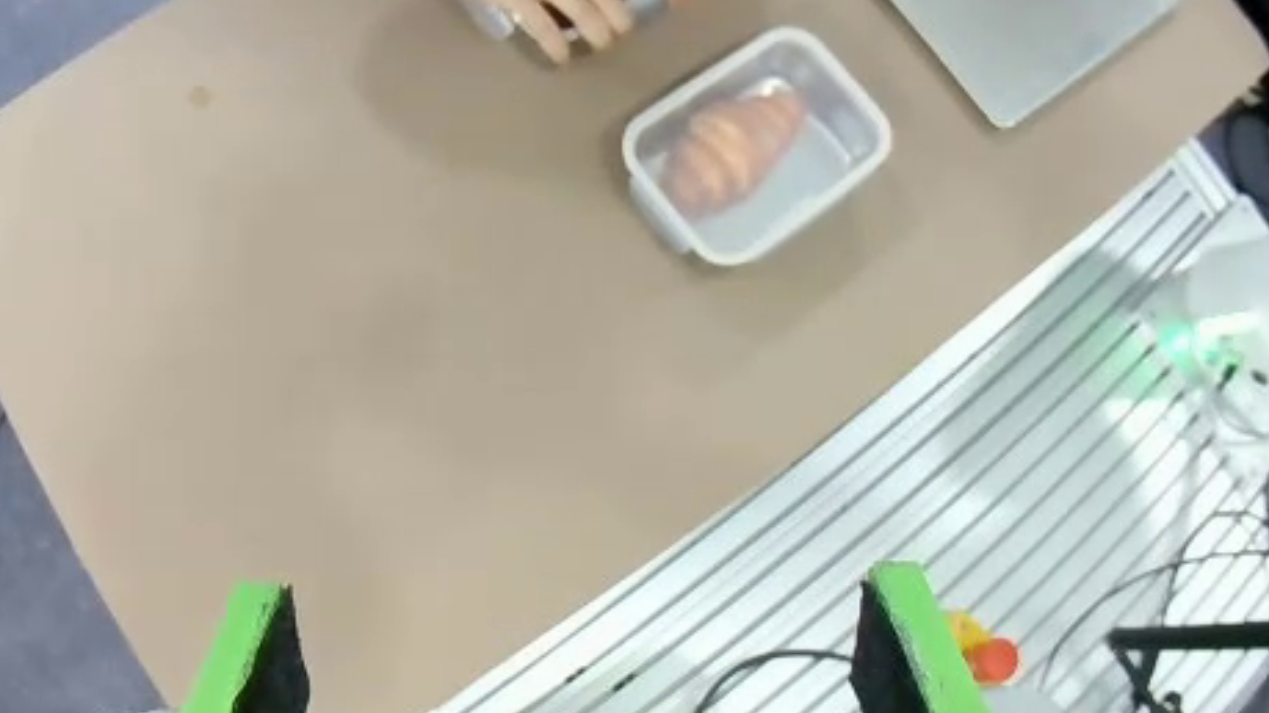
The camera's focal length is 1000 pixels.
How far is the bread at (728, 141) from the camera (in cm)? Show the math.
True size ≈ 7.2 cm
Opposite edges: (698, 111), (764, 178)
Size in the image = √((764 − 698)² + (178 − 111)²) = 94 px
Distance = focal length × true size / size in the image = 1000 × 7.2 / 94 = 76.6 cm
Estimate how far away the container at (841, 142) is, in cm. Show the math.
True size ≈ 13.8 cm
Opposite edges: (700, 75), (804, 225)
Size in the image = √((804 − 700)² + (225 − 75)²) = 183 px
Distance = focal length × true size / size in the image = 1000 × 13.8 / 183 = 75.4 cm
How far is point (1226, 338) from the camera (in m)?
0.873
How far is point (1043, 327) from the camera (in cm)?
91.2
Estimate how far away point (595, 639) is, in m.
0.812
